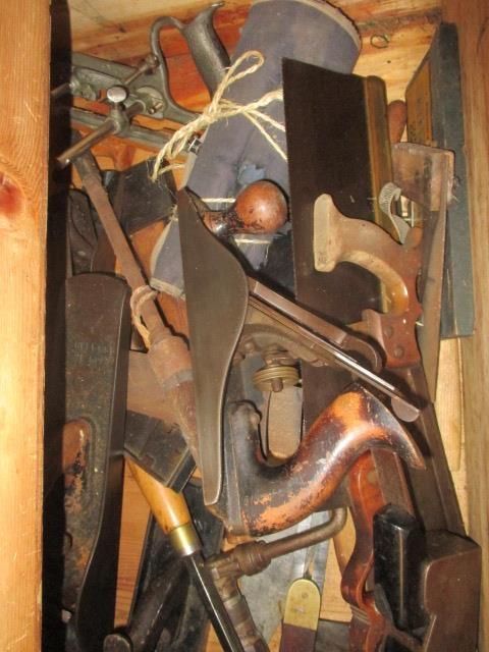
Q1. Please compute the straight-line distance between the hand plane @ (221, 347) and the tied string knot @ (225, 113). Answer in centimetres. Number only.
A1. 17.5

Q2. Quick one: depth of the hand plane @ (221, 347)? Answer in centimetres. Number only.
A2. 49.5

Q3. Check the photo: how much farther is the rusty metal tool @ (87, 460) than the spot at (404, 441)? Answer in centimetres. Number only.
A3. 12.8

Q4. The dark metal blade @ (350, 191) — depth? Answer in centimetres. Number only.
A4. 57.8

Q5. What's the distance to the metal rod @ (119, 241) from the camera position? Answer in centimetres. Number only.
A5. 60.8

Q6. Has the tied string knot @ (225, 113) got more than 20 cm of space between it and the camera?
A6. yep

